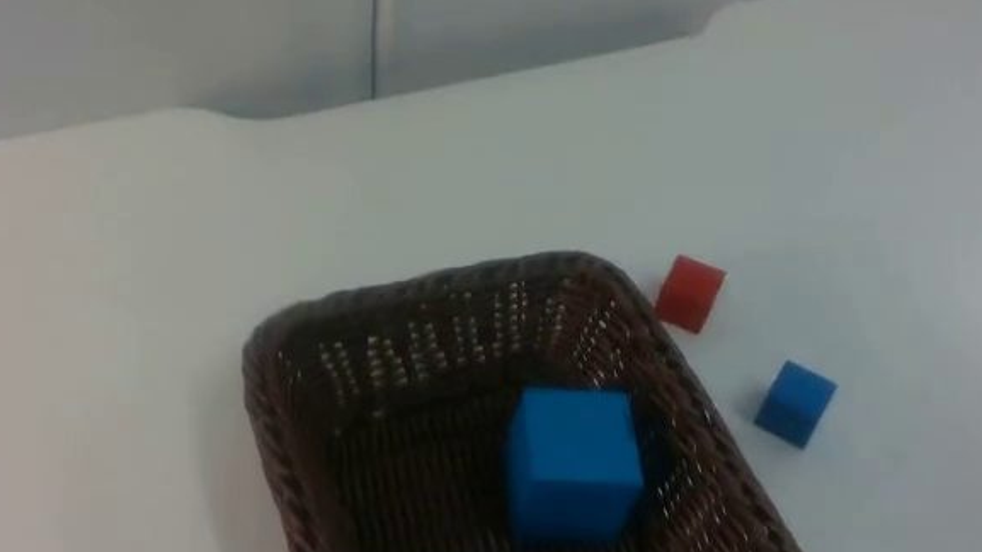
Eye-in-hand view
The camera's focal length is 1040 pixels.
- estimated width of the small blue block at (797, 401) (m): 0.028
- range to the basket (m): 0.442
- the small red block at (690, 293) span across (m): 0.030
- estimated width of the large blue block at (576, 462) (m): 0.063
